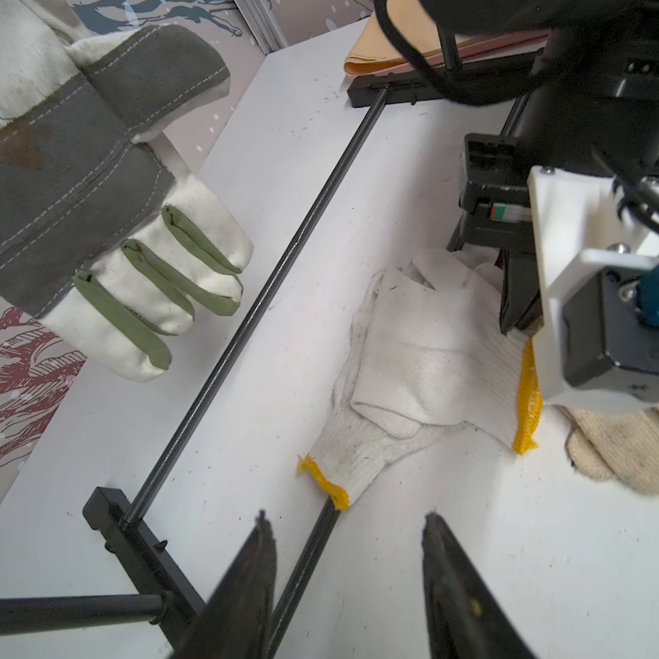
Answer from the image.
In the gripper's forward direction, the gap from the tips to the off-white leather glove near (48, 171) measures 156 mm.
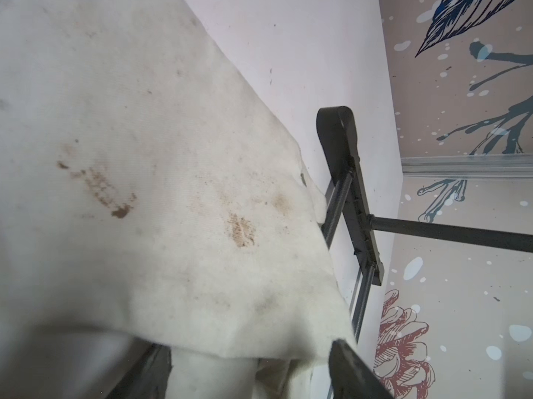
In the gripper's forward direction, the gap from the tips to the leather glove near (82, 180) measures 17 mm.
